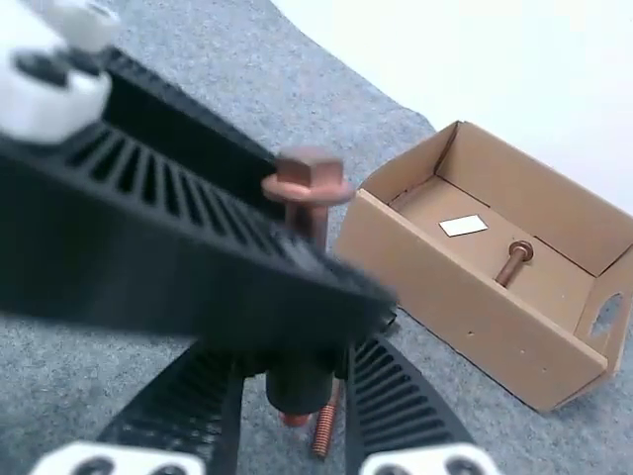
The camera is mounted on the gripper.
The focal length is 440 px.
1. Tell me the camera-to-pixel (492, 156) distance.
around 42.5 cm
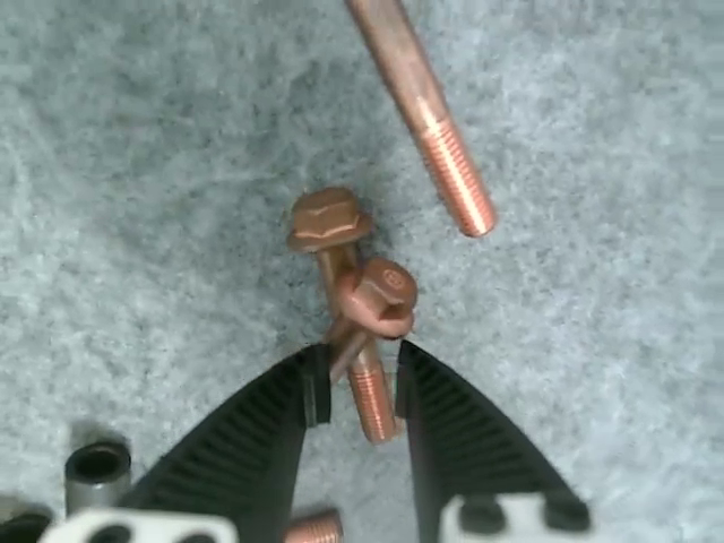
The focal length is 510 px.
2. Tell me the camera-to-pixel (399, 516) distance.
around 16.8 cm
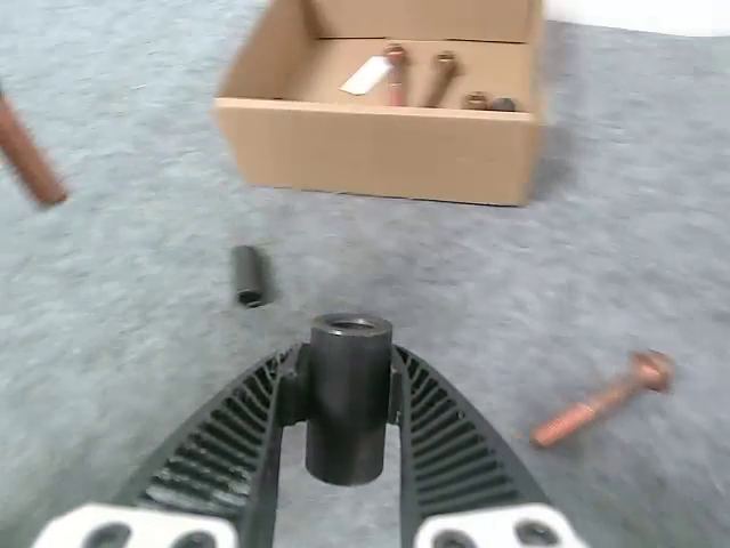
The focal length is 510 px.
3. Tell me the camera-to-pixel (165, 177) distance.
around 36.6 cm
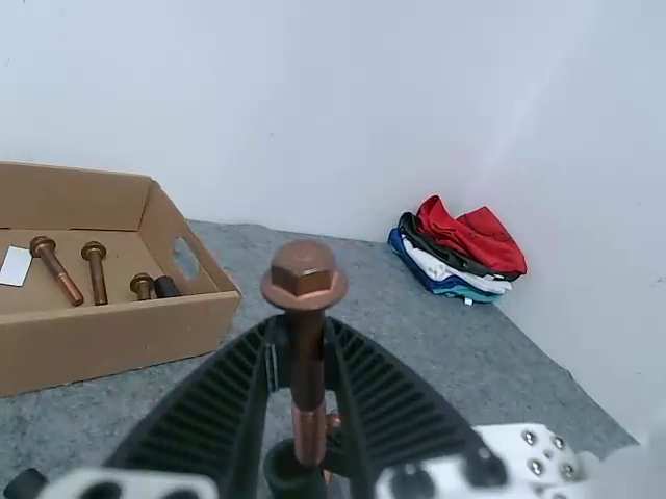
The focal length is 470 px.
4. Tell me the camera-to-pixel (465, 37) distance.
around 63.7 cm
